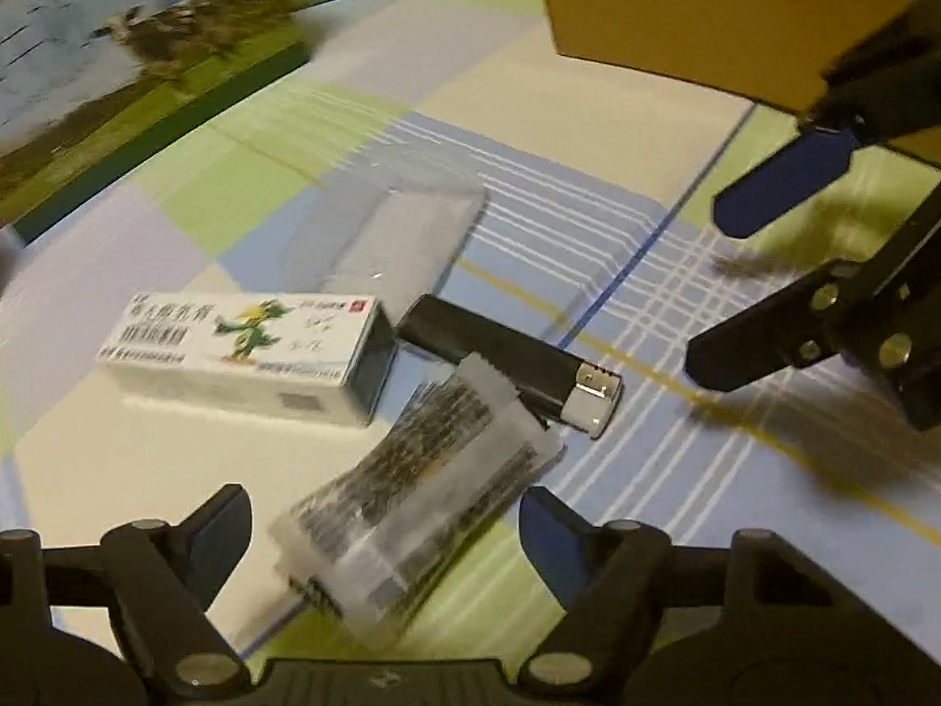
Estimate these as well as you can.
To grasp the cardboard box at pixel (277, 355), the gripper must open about 4 cm.
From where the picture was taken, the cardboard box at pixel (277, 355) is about 21 cm away.
